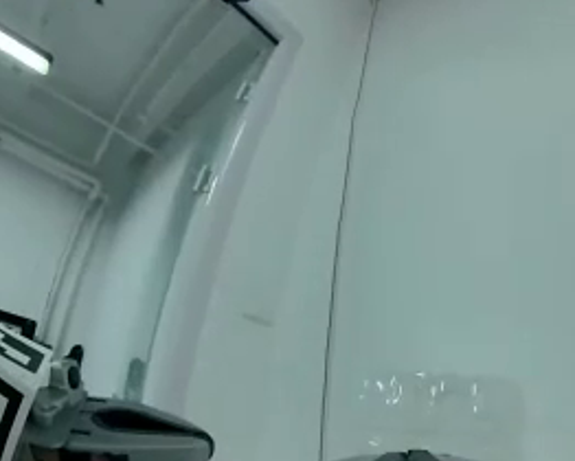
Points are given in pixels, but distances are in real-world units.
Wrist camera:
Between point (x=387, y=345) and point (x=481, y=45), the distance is 89.3 centimeters.
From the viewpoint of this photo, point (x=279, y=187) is 101.8 centimeters away.
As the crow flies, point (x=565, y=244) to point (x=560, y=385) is 24.8 centimeters.
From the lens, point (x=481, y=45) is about 82.2 centimeters away.
